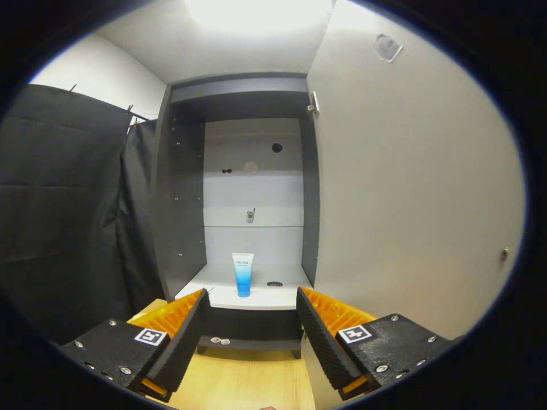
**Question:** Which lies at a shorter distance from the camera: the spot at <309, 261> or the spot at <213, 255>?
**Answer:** The spot at <309, 261>

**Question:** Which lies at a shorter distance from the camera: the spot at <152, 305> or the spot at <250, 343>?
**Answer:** The spot at <250, 343>

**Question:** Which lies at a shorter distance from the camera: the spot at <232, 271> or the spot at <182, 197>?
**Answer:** The spot at <182, 197>

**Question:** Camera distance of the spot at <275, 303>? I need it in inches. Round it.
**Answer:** 14 in

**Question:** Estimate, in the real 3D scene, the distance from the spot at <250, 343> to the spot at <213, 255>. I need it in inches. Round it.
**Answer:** 14 in

